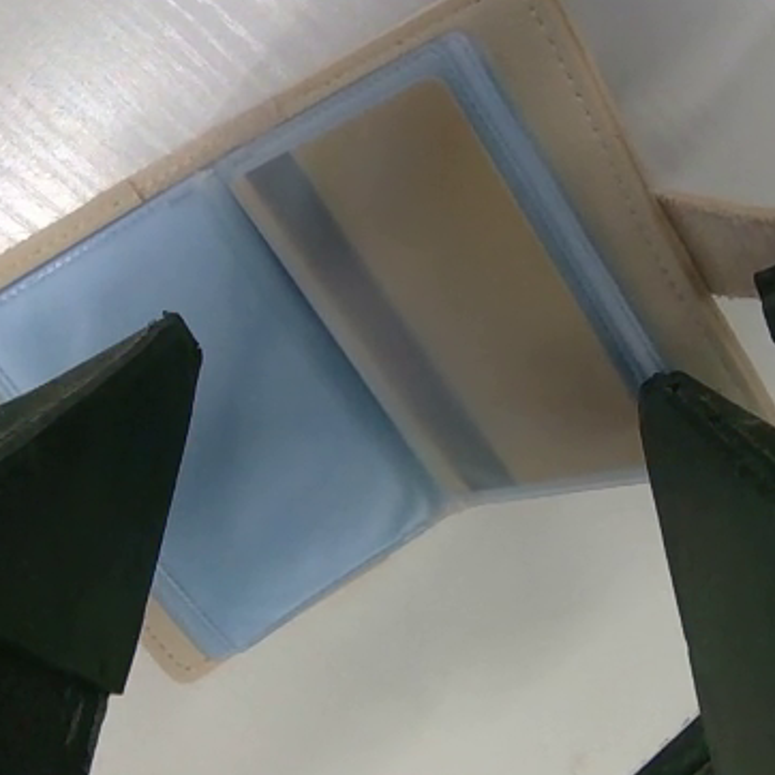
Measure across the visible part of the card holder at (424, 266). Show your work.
Actual size ≈ 10.0 cm
Edges: (205, 138), (415, 533)
Size in pixels = √((415 − 205)² + (533 − 138)²) = 447 px
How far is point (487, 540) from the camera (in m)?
0.205
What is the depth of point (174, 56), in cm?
16.6
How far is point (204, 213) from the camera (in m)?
0.171
